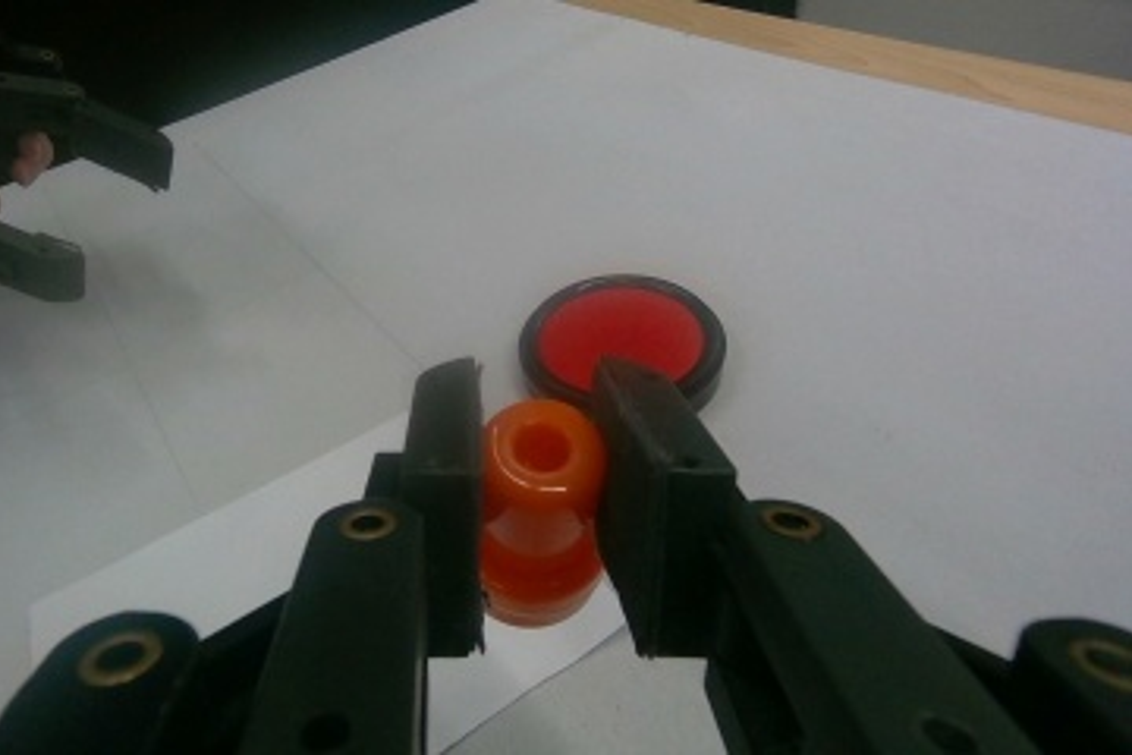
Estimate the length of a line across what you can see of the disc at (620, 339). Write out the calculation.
True span ≈ 6.8 cm
Edges: (520, 334), (724, 346)
Apparent span = √((724 - 520)² + (346 - 334)²) = 204 px
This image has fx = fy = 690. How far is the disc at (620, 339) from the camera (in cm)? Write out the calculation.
Distance from the camera = focal length × true span / apparent span = 690 × 6.8 / 204 = 23.0 cm
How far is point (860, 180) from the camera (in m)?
0.297
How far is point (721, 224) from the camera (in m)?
0.291
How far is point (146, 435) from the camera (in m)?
0.257
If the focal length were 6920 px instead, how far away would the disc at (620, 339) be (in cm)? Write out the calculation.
Distance from the camera = focal length × true span / apparent span = 6920 × 6.8 / 204 = 230.7 cm
